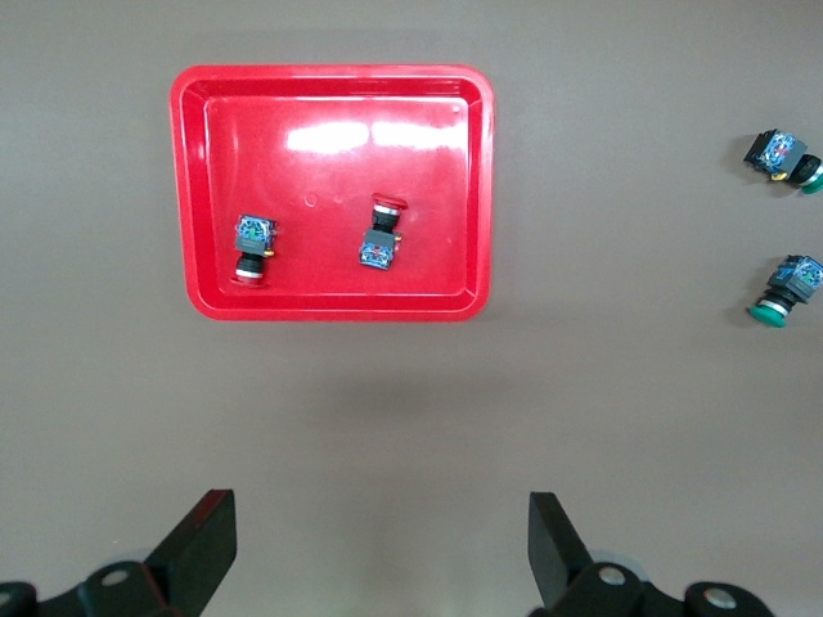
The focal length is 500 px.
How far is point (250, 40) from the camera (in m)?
0.52
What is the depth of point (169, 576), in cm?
11.3
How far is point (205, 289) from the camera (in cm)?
55.6
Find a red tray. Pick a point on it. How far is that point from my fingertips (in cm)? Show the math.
Where the fingertips would meet: at (384, 502), depth ≈ 16.4 cm
Red tray: at (289, 144), depth ≈ 54.1 cm
Ahead = object depth − fingertip depth = 54.1 − 16.4 = 37.7 cm
Right of the fingertips ≈ -12.6 cm
Down from the fingertips ≈ -24.7 cm
Total distance = √(ahead² + right² + down²) = √(37.7² + (-12.6)² + (-24.7)²) = 46.8 cm
